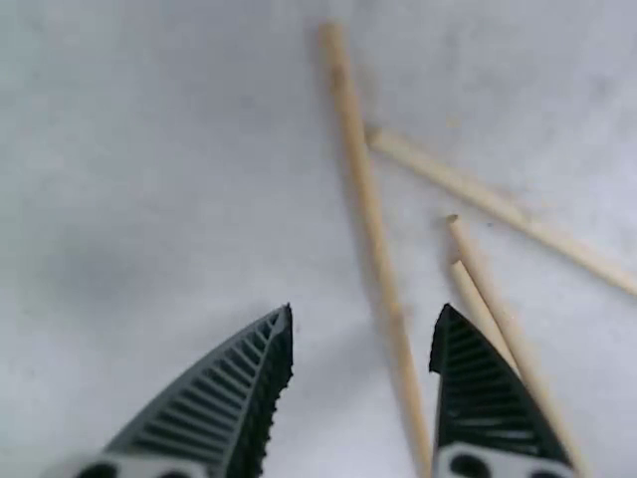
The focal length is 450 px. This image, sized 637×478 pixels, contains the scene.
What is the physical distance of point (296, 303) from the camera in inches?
5.50

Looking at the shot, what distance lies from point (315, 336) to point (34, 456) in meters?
0.118

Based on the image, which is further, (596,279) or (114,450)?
(596,279)

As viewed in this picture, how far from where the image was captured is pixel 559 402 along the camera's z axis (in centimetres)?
15.8

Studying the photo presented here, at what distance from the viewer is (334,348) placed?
14.7 centimetres

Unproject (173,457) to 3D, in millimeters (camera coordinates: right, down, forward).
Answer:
(-26, 38, 79)

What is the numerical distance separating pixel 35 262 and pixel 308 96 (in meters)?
0.094

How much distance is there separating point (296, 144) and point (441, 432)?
7.7 centimetres

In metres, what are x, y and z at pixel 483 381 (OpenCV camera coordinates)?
(0.034, 0.030, 0.094)

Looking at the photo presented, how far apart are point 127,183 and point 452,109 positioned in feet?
0.293

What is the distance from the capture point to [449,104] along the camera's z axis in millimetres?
116

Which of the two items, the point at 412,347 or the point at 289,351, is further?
the point at 412,347

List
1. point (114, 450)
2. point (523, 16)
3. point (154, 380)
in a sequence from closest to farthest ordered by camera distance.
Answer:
point (114, 450) → point (523, 16) → point (154, 380)

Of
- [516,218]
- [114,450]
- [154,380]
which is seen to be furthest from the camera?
[154,380]

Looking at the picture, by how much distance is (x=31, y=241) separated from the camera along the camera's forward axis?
130mm

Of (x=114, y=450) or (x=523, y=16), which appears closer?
(x=114, y=450)

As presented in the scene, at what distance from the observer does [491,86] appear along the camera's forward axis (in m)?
0.114

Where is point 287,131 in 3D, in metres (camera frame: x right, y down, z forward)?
(-0.009, -0.028, 0.119)

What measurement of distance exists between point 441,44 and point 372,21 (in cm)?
1.8

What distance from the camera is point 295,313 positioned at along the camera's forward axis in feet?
0.464

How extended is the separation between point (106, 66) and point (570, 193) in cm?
12.7

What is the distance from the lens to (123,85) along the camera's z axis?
0.114m

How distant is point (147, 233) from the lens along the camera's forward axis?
0.130 m
